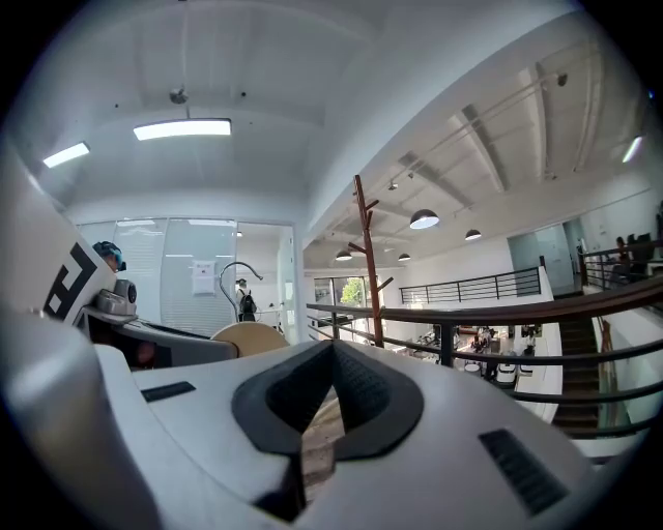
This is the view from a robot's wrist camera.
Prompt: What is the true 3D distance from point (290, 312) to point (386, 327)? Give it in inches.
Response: 231.7

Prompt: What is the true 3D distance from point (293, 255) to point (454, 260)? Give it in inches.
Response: 243.1

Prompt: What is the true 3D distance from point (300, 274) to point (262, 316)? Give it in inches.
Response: 115.5

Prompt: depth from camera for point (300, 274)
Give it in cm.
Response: 255.1

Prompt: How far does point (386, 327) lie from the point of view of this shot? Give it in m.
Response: 7.016

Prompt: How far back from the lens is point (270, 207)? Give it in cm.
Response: 257.8

